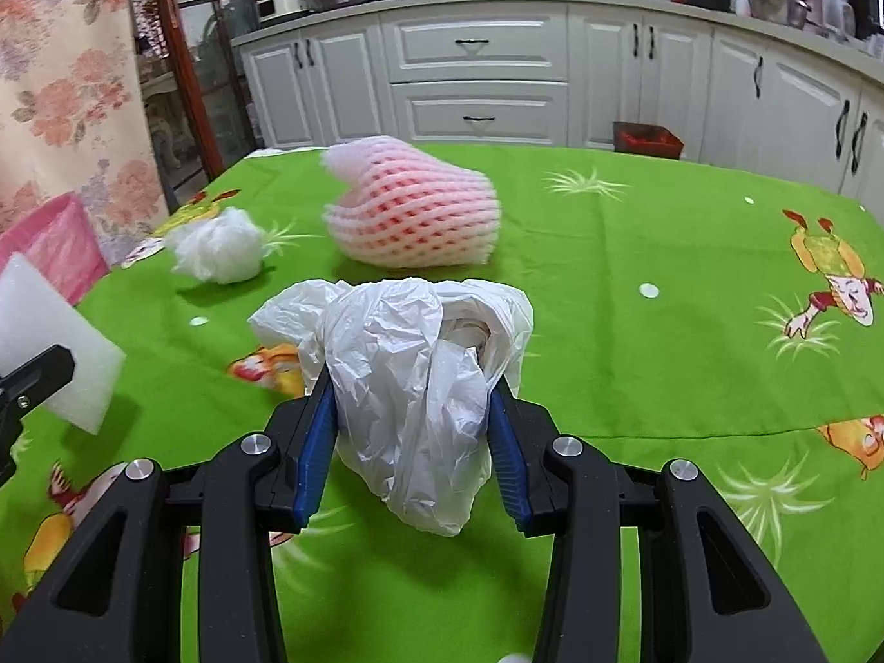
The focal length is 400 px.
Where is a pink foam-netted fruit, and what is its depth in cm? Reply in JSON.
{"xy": [412, 209], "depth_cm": 20.5}
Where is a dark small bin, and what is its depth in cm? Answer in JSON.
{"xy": [641, 139], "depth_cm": 122.7}
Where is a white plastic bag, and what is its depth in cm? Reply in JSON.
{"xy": [415, 354], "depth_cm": 10.4}
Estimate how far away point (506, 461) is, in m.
0.079
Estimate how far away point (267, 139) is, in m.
1.919
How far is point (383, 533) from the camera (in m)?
0.125
